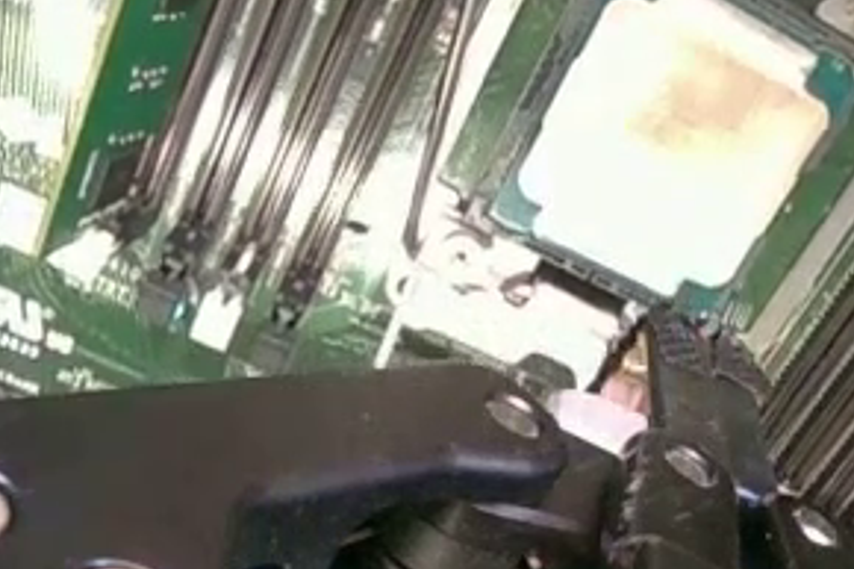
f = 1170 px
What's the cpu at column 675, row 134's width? 4.3 cm
